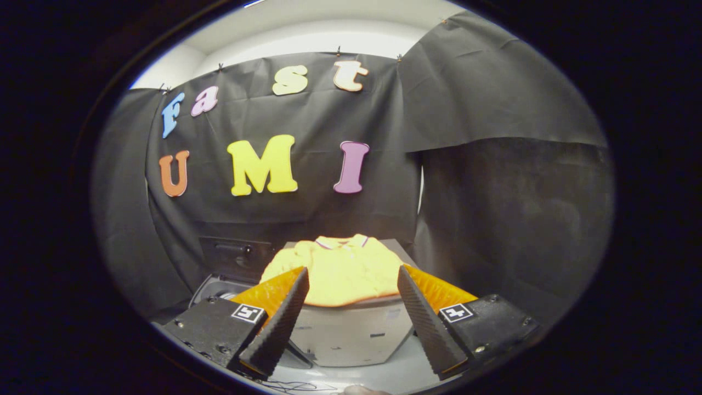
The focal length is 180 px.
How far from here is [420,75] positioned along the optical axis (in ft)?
1.864

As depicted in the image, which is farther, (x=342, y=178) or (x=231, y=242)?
(x=342, y=178)

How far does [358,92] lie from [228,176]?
846 mm

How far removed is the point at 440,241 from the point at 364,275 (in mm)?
524

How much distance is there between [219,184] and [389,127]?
96.9 centimetres

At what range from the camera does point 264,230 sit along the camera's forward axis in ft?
2.721

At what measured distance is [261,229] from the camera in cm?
82.6

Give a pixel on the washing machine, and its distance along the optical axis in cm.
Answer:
(227, 274), 53.1 cm

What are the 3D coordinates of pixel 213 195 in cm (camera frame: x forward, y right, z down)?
(73.2, -78.6, -2.6)

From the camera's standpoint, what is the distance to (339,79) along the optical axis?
710 mm

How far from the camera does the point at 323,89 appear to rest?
2.384 feet

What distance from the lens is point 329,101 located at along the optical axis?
74.5 centimetres

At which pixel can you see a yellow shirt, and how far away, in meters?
(340,271), 0.367 meters

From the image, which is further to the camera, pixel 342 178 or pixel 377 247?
pixel 342 178

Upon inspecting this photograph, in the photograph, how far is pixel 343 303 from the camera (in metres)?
0.272

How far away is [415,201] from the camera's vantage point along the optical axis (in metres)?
0.878

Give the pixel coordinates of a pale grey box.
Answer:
(351, 334)

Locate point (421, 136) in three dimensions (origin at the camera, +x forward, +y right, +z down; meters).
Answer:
(0.681, 0.282, -0.308)

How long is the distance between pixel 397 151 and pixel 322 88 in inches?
21.56
